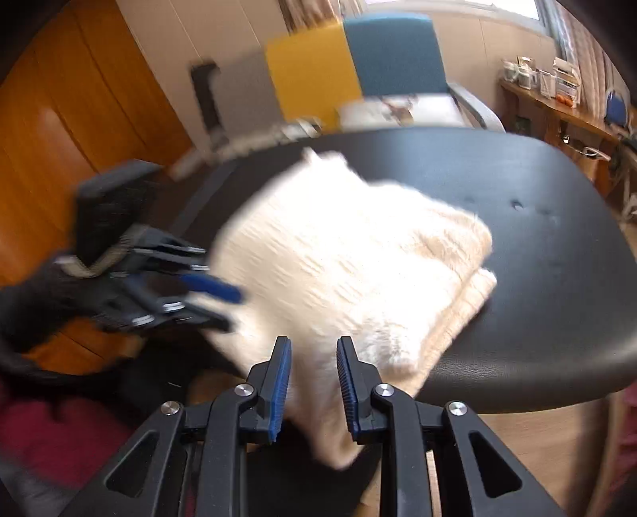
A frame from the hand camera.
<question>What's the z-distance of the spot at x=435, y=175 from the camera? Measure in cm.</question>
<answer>31.9 cm.</answer>
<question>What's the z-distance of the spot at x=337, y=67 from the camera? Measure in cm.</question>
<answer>79.5 cm.</answer>
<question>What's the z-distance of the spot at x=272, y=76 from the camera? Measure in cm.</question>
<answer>87.7 cm.</answer>
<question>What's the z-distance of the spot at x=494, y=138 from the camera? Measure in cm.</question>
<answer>34.1 cm.</answer>
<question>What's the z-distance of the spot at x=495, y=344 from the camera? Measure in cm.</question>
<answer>17.0 cm.</answer>
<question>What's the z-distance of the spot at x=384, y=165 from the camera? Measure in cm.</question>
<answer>36.9 cm.</answer>
